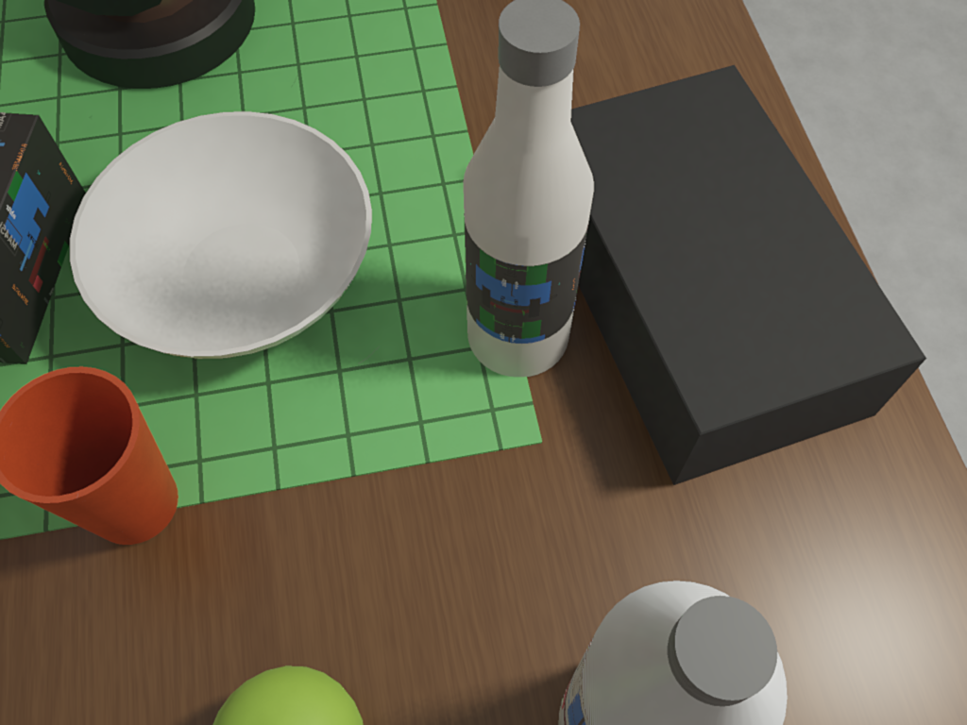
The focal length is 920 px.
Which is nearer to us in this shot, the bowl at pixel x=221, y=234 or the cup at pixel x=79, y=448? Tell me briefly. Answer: It's the cup.
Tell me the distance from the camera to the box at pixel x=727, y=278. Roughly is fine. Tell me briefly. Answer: 48 cm, roughly.
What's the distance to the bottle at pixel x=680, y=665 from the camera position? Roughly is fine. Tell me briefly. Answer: It's roughly 27 cm from the lens.
